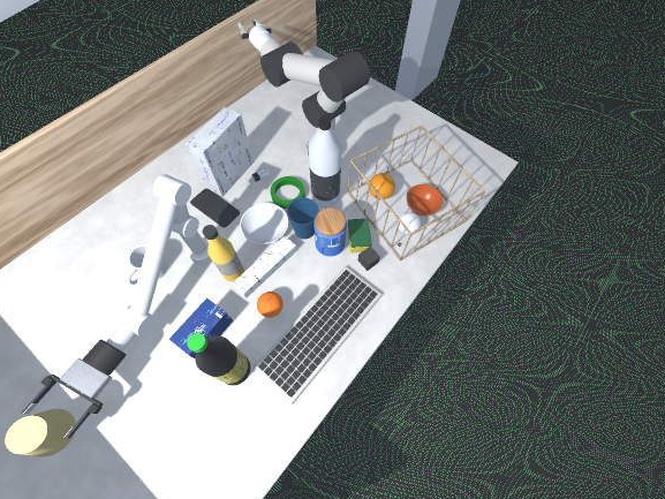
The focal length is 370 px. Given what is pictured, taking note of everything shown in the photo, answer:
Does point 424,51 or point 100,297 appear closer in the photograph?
point 100,297

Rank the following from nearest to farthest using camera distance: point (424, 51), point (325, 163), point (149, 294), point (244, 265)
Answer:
point (149, 294) < point (325, 163) < point (244, 265) < point (424, 51)

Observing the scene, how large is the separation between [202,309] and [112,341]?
195mm

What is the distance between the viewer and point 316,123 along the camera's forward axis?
3.471ft

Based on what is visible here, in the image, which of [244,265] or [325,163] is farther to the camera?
[244,265]

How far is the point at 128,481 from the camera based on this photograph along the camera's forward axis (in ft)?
2.648

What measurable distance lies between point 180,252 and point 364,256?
0.523 m

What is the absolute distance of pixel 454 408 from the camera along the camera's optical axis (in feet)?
5.468

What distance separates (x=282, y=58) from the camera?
3.259 ft

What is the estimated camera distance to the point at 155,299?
0.992 meters

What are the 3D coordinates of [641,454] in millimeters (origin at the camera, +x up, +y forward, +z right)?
(-917, 1583, 1380)

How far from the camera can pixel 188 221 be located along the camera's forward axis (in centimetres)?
87.6

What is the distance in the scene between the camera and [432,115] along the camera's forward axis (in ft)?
4.306

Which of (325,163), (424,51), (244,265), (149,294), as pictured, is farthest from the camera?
(424,51)

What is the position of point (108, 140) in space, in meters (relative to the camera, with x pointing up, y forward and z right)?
(0.306, 1.043, -0.623)

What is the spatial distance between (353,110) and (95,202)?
2.922 feet

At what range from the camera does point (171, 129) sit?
1.184 metres

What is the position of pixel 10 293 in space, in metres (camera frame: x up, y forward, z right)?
(-0.116, 0.996, -0.846)

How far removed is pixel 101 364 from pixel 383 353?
125.4 centimetres

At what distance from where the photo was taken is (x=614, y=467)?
1.562m

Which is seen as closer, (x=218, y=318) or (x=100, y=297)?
(x=218, y=318)

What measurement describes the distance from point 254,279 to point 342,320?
0.853ft

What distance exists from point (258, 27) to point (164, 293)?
2.610ft
